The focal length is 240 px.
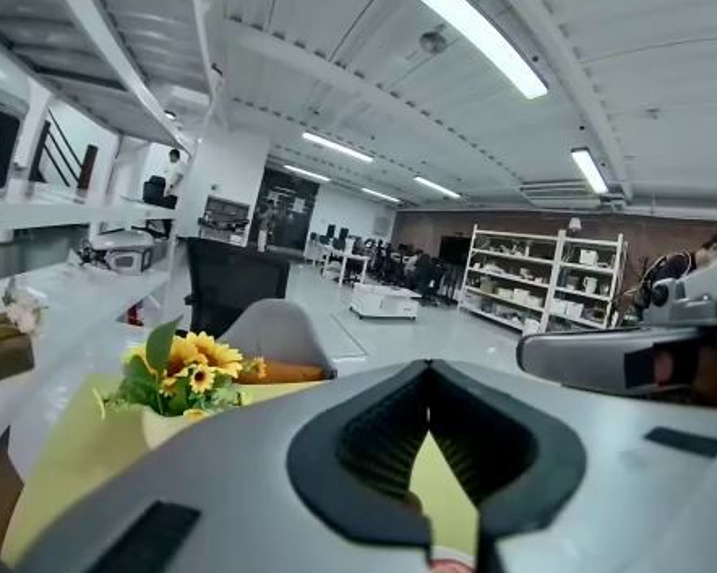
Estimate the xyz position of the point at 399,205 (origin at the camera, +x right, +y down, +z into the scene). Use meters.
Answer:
(0.834, -1.702, 4.922)

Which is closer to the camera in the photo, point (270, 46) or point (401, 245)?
point (270, 46)

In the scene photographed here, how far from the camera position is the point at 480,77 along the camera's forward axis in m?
1.554

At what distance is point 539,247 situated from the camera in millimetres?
3495

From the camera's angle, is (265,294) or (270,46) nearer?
(265,294)

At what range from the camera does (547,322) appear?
3.165 metres

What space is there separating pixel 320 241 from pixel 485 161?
330.9 centimetres

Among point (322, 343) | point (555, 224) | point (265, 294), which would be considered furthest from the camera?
point (555, 224)

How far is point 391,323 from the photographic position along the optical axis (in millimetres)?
3492

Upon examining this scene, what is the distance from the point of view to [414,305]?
148.73 inches

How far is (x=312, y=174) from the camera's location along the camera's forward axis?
4.471m

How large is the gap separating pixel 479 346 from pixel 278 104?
461.4 cm

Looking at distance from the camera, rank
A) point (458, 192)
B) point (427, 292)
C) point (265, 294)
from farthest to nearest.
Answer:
point (427, 292) > point (458, 192) > point (265, 294)

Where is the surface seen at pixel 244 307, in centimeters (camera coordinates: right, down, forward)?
(-54.6, 10.9, 119.1)

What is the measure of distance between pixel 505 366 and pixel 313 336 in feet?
8.313

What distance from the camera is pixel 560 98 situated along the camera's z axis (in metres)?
1.339

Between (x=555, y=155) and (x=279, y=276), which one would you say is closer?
(x=279, y=276)

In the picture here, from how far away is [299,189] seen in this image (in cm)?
461.5

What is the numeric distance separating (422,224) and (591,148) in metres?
3.439

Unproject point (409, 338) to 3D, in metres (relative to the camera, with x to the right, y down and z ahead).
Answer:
(0.620, 0.663, 3.061)

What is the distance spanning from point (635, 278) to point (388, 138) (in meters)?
4.444

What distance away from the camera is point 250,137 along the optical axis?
4.001 meters

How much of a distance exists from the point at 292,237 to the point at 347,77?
3224 millimetres
